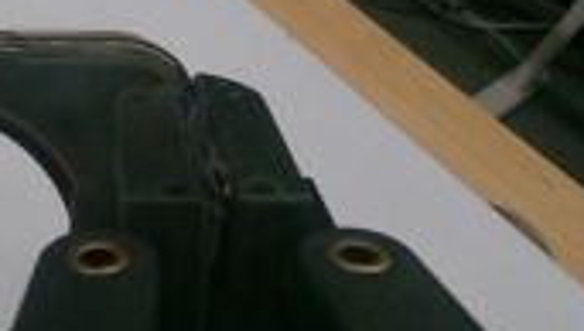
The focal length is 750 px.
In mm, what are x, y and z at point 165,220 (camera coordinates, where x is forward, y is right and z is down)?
(77, -13, 6)

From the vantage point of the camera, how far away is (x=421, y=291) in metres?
0.070

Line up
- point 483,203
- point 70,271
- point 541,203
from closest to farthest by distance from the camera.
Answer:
point 70,271 < point 483,203 < point 541,203

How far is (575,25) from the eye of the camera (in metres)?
1.619

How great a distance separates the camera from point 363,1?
5.972 feet

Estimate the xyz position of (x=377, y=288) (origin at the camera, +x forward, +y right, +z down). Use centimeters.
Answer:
(6.9, 0.7, 1.0)

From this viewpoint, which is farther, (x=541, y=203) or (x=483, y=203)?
(x=541, y=203)

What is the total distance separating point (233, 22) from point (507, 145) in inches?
7.01

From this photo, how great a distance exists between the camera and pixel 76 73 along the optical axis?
0.101 metres

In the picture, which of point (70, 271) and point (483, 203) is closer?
point (70, 271)

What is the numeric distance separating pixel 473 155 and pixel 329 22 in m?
0.116

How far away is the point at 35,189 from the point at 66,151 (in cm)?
19.1

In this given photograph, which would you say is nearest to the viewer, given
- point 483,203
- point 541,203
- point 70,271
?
point 70,271

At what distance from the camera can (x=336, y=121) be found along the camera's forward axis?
0.389 metres

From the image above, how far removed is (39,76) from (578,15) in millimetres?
1645

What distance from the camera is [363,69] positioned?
461 mm

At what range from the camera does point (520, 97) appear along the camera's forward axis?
171.8 cm

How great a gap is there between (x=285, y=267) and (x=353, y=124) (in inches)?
12.46

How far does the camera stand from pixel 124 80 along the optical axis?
105 millimetres

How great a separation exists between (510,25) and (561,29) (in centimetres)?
34.2

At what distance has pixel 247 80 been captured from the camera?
380 millimetres

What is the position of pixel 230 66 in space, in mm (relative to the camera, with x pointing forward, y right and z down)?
(381, -32, -51)
